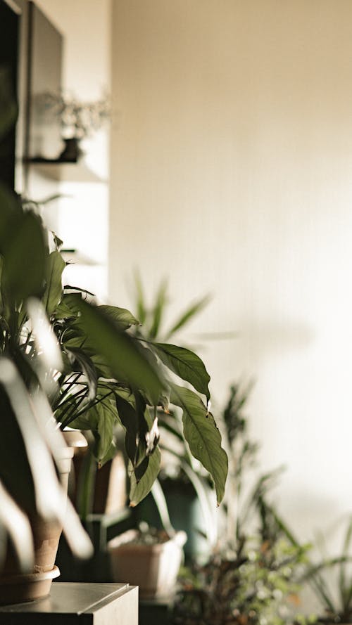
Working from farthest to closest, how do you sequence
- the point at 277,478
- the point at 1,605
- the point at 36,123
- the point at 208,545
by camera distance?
the point at 277,478, the point at 208,545, the point at 36,123, the point at 1,605

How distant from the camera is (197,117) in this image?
14.1 ft

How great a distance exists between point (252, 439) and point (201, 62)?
2.09m

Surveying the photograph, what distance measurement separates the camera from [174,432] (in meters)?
3.13

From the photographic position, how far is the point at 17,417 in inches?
23.4

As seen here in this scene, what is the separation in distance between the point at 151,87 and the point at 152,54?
0.19 meters

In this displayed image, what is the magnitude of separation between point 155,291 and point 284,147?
105 cm

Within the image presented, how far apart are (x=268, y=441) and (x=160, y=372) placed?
367 cm

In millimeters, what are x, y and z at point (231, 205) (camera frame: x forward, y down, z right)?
(4246, -587, 307)

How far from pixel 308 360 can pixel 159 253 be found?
0.99m

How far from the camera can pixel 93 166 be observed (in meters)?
3.94

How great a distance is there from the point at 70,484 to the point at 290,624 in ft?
5.03

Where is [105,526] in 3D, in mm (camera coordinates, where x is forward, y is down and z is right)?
(3057, 845, -277)

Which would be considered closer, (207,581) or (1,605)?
(1,605)

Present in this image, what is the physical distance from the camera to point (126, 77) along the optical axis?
4.35 metres

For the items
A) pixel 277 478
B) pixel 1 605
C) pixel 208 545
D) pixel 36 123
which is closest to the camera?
pixel 1 605

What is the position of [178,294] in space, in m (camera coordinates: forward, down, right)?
(4.24, -0.10, 0.01)

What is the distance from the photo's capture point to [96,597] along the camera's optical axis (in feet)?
3.60

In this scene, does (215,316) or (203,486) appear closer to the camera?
(203,486)

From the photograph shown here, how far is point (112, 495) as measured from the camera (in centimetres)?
300

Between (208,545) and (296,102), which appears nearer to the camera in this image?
(208,545)

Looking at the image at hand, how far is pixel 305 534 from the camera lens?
402cm

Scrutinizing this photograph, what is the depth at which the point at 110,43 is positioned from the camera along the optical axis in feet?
14.3
